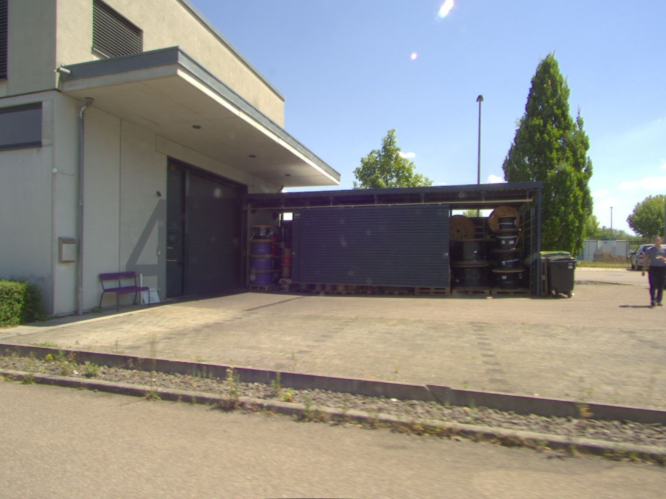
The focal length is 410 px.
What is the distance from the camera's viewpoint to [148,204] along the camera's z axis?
11.1 meters

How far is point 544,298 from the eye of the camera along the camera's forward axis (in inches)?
514

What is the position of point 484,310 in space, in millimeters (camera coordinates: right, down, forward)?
(3843, 1483, 10640)

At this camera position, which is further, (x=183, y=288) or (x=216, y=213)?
(x=216, y=213)

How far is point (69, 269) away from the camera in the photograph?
873cm

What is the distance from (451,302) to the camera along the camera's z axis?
12423 mm

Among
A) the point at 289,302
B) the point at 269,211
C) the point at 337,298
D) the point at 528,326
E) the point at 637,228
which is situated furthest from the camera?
the point at 637,228

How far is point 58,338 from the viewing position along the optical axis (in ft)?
21.0

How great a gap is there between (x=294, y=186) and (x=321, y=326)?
1284 centimetres

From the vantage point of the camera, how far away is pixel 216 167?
14462mm

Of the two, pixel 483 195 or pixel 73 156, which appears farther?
pixel 483 195

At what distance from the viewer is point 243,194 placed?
16837 mm

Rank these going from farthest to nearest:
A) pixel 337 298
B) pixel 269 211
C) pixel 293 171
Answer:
pixel 269 211 > pixel 293 171 > pixel 337 298

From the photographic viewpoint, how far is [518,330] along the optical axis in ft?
25.3

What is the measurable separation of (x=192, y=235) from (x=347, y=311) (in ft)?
21.6

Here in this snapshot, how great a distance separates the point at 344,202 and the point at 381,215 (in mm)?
2779

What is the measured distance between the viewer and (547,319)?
897cm

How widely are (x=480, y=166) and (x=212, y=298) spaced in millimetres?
13562

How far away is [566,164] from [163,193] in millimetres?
15240

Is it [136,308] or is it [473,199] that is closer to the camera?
[136,308]

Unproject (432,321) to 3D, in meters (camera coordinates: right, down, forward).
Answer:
(2.06, 1.45, 8.63)

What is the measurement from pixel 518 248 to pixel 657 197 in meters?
80.0

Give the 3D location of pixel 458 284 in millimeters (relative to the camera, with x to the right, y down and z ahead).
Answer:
(4349, 1187, 14579)
